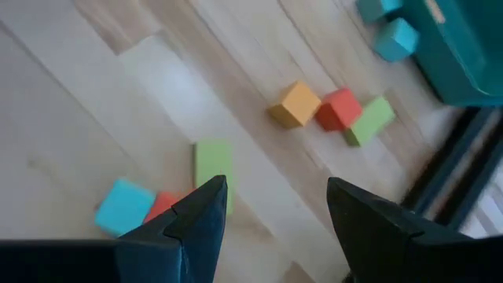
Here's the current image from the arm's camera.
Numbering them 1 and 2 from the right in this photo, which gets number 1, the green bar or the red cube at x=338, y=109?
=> the red cube
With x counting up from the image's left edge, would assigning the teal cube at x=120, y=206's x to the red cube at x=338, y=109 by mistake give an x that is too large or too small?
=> too small
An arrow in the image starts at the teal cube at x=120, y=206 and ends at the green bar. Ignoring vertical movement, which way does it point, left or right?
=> right
